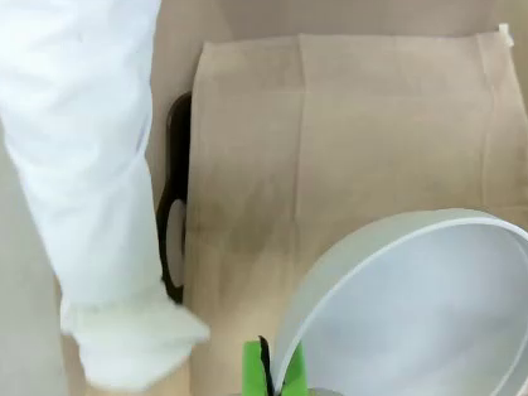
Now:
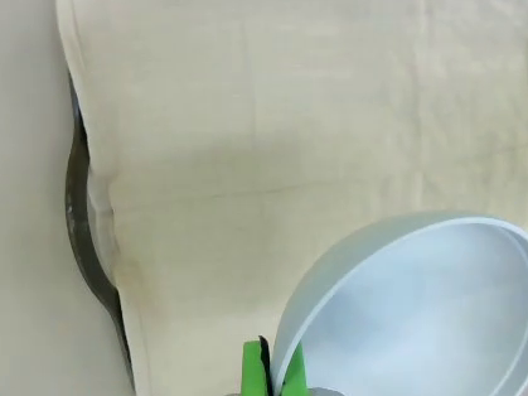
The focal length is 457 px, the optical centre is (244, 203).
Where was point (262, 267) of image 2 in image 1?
[247, 291]
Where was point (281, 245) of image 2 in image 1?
[261, 277]
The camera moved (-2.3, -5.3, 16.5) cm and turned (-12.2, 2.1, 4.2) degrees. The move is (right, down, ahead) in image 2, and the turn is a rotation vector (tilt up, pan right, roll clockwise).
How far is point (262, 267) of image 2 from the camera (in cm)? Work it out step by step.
In image 1: (247, 291)
Lens distortion: small
With the camera's turn undone = (247, 291) rotated by (12.2, -2.1, -4.2) degrees = (233, 193)
Parallax in y = 193 - 267 = -74 px
Pixels from centre = 193 - 203 = -10 px
Depth = (focal length * move down - pixels from centre * move ahead) / parallax = (457 * (-5.3) - (-10) * 16.5) / (-74) = (-2422.1 - (-165)) / (-74) = -2257.1 / (-74) = 30.5 cm
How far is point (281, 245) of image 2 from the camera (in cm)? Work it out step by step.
In image 1: (261, 277)
Lens distortion: small
With the camera's turn undone = (261, 277) rotated by (12.2, -2.1, -4.2) degrees = (246, 178)
Parallax in y = 178 - 245 = -67 px
Pixels from centre = 178 - 203 = -25 px
Depth = (focal length * move down - pixels from centre * move ahead) / parallax = (457 * (-5.3) - (-25) * 16.5) / (-67) = (-2422.1 - (-412.5)) / (-67) = -2009.6 / (-67) = 30.0 cm
